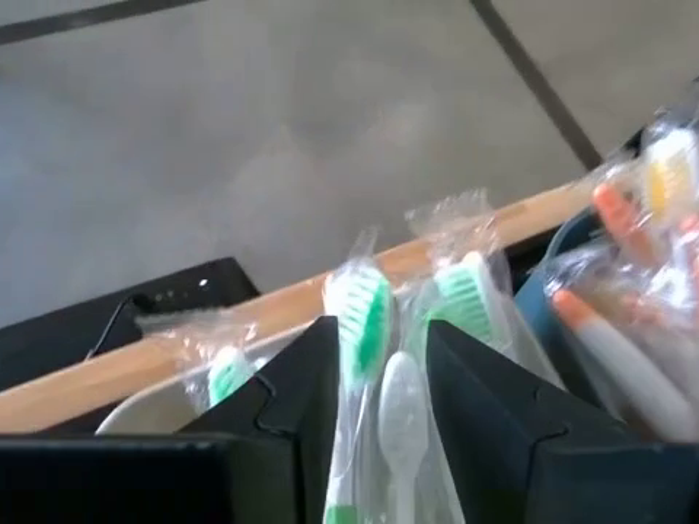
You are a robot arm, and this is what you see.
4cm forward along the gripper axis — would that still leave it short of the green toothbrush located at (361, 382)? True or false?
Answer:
false
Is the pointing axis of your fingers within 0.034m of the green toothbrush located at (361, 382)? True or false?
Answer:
true
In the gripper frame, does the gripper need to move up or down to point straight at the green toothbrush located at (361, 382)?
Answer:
down
